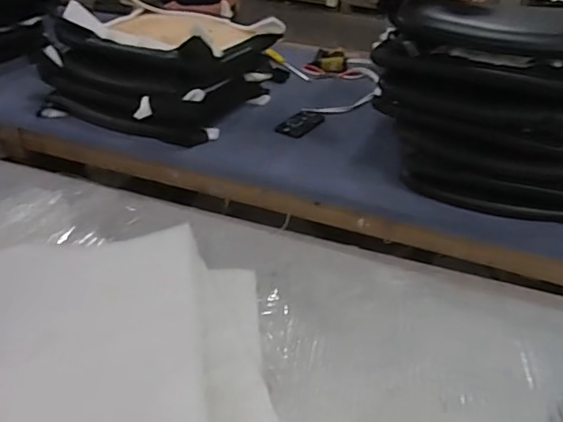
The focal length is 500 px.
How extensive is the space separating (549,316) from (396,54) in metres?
0.634

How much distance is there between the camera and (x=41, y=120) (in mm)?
1412

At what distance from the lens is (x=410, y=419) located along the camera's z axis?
81.4cm

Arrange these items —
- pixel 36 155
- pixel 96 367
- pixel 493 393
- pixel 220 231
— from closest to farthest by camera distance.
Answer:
pixel 96 367
pixel 493 393
pixel 220 231
pixel 36 155

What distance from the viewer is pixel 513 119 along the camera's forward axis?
94.5 centimetres

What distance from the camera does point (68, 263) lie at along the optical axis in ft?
3.019

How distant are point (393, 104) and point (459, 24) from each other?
0.209 metres

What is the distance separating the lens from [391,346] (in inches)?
37.24

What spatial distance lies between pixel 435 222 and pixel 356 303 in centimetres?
27.6

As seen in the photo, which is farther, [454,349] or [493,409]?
[454,349]

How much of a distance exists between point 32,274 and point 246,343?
1.280 ft

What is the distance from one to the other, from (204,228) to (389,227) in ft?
1.432

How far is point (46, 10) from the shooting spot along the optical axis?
1709 mm

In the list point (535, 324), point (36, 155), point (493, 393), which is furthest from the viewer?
point (36, 155)

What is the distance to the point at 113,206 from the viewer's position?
1.279 m

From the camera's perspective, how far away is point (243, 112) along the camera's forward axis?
56.74 inches

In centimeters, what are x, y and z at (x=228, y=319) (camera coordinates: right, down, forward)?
(-9.7, 20.0, 92.7)

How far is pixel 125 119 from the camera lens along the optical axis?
130.3 cm

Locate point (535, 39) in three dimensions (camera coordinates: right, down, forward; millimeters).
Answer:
(490, -332, 940)

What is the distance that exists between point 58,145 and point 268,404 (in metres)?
1.055

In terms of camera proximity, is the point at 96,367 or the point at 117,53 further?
the point at 117,53

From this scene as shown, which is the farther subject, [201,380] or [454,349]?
[454,349]

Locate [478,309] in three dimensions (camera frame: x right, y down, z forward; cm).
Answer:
(41.2, 20.7, 102.5)
